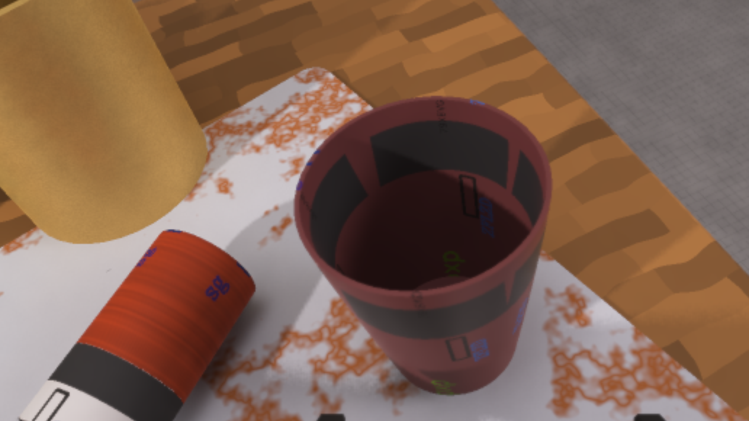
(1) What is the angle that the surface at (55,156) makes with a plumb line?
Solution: 0°
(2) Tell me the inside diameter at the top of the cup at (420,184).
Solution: 5.4 cm
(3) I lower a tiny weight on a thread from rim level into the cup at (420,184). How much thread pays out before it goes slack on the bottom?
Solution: 6.4 cm
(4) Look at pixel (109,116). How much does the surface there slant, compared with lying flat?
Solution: 90°
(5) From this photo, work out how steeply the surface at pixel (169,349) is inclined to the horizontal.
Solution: 54°
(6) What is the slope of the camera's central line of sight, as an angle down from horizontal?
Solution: 50°
